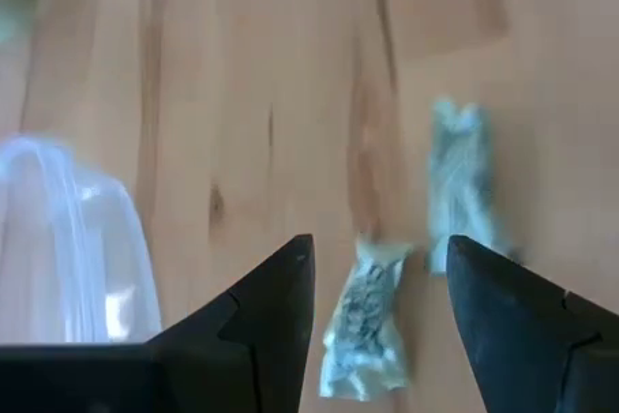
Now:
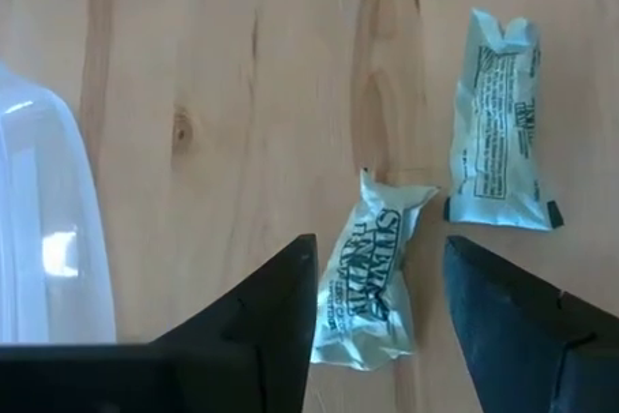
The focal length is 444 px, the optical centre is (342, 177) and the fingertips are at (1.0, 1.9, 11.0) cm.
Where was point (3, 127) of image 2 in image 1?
[81, 210]
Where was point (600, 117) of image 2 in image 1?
[546, 179]
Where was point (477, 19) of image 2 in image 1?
[440, 109]
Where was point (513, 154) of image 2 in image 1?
[473, 214]
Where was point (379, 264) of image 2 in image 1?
[372, 310]
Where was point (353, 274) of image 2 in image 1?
[352, 320]
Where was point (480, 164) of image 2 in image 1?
[449, 223]
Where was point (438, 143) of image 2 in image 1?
[416, 208]
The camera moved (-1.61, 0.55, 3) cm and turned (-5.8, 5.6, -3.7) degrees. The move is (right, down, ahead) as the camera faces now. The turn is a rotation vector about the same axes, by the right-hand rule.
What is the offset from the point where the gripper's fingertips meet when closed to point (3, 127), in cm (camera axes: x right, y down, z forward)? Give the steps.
Same point in image 1: (81, 210)
Lens distortion: small
Corrected for the turn = (81, 210) rotated by (5.8, -5.6, 3.7) degrees = (19, 146)
Disparity in y = 146 - 127 = 19 px
Pixels from centre = 146 - 177 = -31 px
Depth = (focal length * move down - pixels from centre * move ahead) / disparity = (444 * 0.55 - (-31) * 3) / 19 = (244.2 - (-93)) / 19 = 337.2 / 19 = 17.7 cm
Right of the camera: about -13.7 cm
Down from the camera: about -2.0 cm
Offset = (right, down, depth) - fingertips = (-13.7, -2.0, 17.7) - (1.0, 1.9, 11.0) = (-14.7, -3.9, 6.7) cm
Between the fingers? no
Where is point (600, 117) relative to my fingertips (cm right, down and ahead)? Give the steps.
Same point in image 1: (546, 179)
Lens distortion: small
Corrected for the turn = (546, 179) rotated by (5.8, -5.6, 3.7) degrees = (497, 146)
Disparity in x = 497 - 600 = -103 px
Pixels from centre = 497 - 342 = 155 px
Depth = (focal length * move right - pixels from centre * move ahead) / disparity = (444 * (-1.61) - 155 * 3) / (-103) = (-714.84 - 465) / (-103) = -1179.84 / (-103) = 11.5 cm
Right of the camera = (x - centre x) * depth / focal length = (600 - 342) * 11.5 / 444 = 6.7 cm
Down from the camera = (y - centre y) * depth / focal length = (117 - 177) * 11.5 / 444 = -1.6 cm
Offset = (right, down, depth) - fingertips = (6.7, -1.6, 11.5) - (1.0, 1.9, 11.0) = (5.7, -3.5, 0.5) cm
Between the fingers? no
